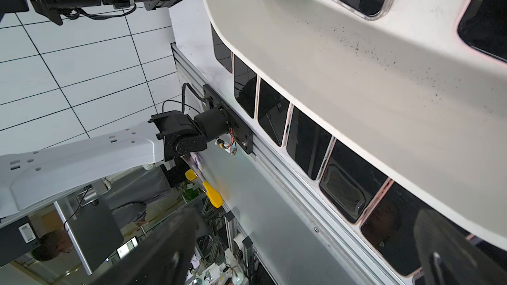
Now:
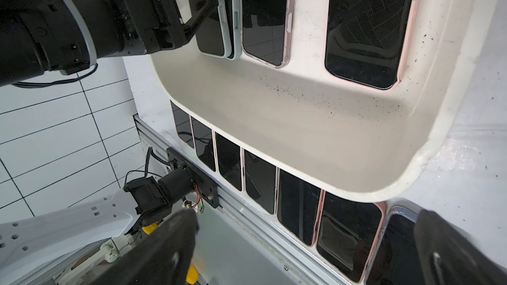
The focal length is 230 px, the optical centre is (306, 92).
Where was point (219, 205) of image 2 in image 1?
[253, 153]
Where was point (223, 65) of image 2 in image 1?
[286, 3]
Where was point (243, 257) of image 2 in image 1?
[271, 205]
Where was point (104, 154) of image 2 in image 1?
[143, 78]
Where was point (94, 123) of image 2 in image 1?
[133, 45]
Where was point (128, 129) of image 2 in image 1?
[165, 57]
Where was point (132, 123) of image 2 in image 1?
[169, 51]
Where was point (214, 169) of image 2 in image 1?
[253, 116]
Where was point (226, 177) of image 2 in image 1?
[263, 126]
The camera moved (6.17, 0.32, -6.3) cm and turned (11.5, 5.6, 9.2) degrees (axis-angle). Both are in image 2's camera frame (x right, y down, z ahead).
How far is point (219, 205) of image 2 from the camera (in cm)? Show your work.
Match in image 1: (253, 153)
Lens distortion: small, but non-square pixels can throw off triangulation
Depth: about 52.0 cm
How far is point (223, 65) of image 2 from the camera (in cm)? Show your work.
Match in image 1: (286, 3)
Lens distortion: small, but non-square pixels can throw off triangulation
Depth: about 34.8 cm
